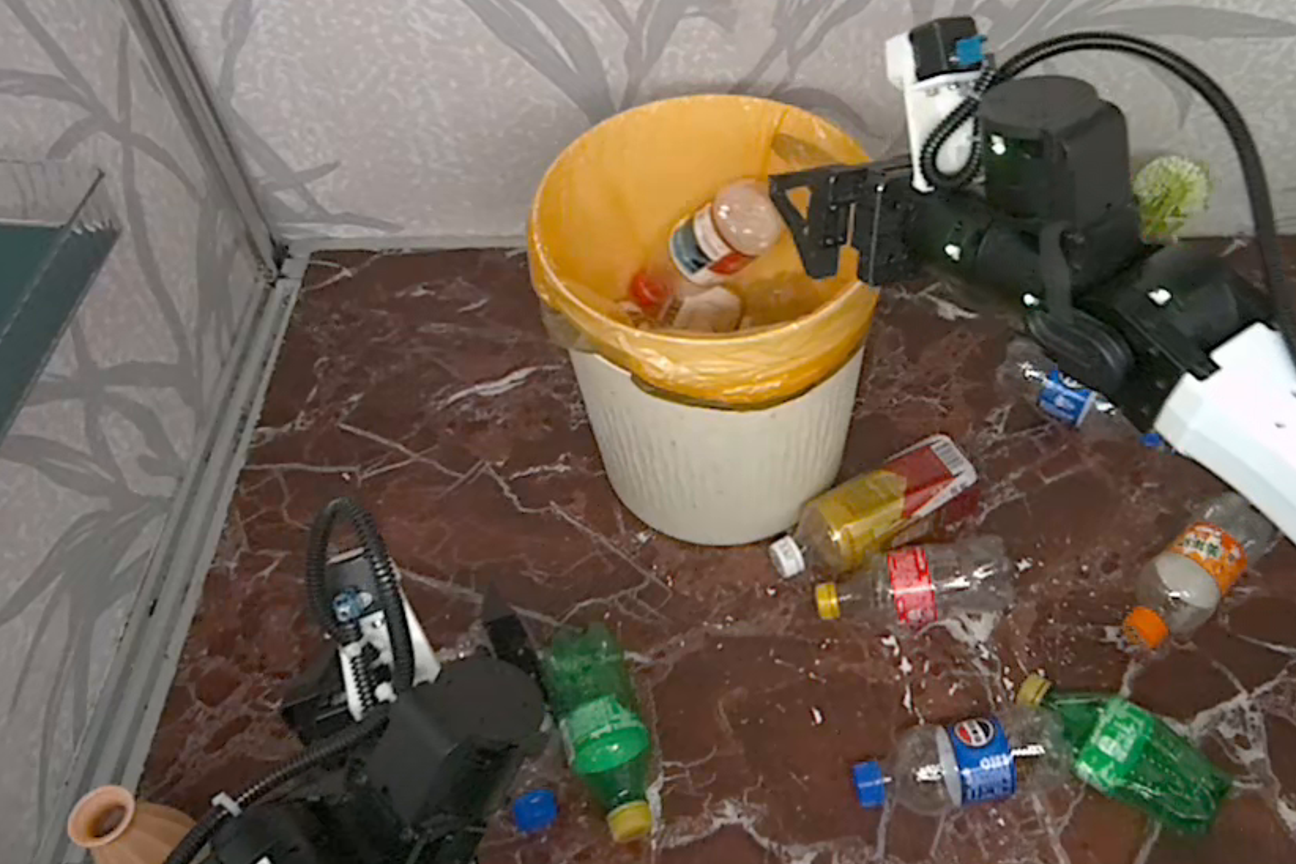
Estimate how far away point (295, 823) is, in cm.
53.7
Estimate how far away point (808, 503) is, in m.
0.98
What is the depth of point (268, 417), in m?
1.10
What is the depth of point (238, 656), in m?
0.94
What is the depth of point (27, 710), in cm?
88.8
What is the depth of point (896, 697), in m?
0.92
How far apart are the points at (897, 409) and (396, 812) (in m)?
0.65
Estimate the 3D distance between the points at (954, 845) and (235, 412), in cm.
77.2
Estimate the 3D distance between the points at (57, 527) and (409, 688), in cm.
54.9
